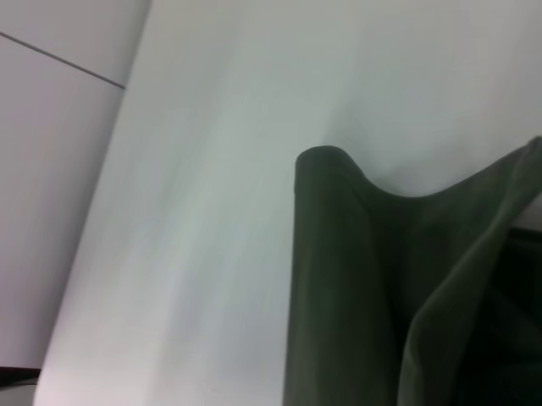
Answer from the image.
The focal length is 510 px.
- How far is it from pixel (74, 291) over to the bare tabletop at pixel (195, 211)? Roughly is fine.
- Around 9 inches
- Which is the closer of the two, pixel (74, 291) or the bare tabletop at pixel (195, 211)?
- The bare tabletop at pixel (195, 211)
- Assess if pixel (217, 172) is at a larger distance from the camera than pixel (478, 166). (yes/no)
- Yes
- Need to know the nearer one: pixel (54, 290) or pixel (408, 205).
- Pixel (408, 205)
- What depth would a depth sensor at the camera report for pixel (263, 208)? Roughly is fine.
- Around 15 inches
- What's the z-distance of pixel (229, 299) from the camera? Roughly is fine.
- Around 16 inches
